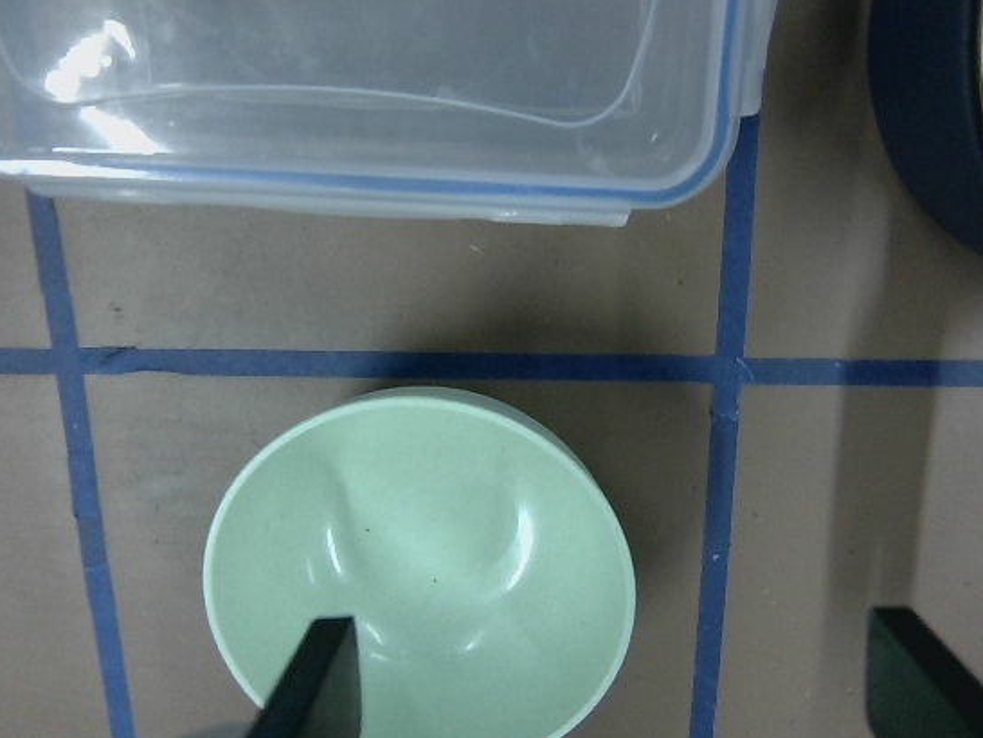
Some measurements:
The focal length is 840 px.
Prompt: How far sideways must you move the gripper to be aligned with the green bowl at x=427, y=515? I need it in cm.
Response: 5.6 centimeters left, more or less.

Prompt: what's the forward distance to the green bowl from the fingertips along the gripper's pointing direction
I need it in cm.
Response: Roughly 15.0 centimeters.

